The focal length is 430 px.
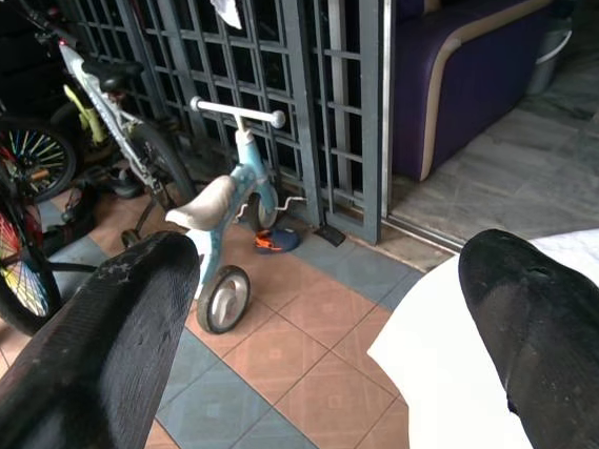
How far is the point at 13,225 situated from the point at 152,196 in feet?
1.24

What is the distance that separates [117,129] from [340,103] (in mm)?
758

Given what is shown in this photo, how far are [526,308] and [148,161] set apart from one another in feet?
4.49

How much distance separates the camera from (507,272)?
8.1cm

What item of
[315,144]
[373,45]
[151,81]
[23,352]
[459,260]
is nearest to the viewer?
[23,352]

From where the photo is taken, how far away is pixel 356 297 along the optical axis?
1.11 meters

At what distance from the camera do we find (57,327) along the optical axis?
6.2 cm

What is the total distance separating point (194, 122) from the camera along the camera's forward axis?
5.133 ft

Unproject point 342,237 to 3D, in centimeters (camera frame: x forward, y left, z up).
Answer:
(128.3, -12.9, -3.7)

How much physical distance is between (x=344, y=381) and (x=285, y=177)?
2.119 ft

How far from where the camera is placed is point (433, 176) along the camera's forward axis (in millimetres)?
1430

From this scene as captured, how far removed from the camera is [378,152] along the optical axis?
41.47 inches

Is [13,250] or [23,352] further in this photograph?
[13,250]

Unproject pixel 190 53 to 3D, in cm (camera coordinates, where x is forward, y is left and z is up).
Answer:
(138.2, 34.6, 54.4)

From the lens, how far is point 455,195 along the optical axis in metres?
1.34

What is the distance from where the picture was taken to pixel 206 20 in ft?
4.08

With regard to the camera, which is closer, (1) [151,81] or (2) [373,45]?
(2) [373,45]

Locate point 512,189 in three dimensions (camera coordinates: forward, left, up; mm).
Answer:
(1322, -656, 107)

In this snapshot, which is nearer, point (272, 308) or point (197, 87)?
point (272, 308)

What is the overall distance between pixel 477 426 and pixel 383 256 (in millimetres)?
974

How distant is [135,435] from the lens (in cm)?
7.0

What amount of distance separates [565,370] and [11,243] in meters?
1.29

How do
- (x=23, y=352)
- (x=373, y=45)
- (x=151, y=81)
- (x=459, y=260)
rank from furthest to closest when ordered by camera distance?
(x=151, y=81) → (x=373, y=45) → (x=459, y=260) → (x=23, y=352)
